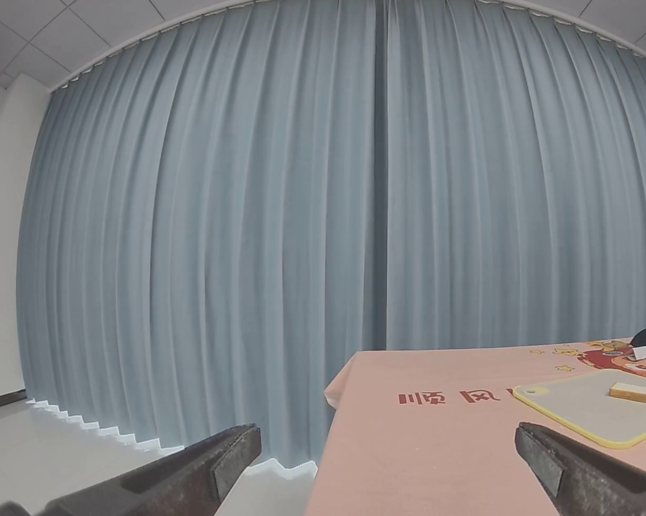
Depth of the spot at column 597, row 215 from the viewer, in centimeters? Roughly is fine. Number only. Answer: 101
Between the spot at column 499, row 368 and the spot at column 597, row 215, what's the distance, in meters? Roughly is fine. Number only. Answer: 1.33
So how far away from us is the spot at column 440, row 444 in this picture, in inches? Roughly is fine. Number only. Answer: 8
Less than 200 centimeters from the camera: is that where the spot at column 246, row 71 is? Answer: yep
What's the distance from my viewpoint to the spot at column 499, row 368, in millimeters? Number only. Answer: 433
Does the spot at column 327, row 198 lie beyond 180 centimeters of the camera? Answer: nope
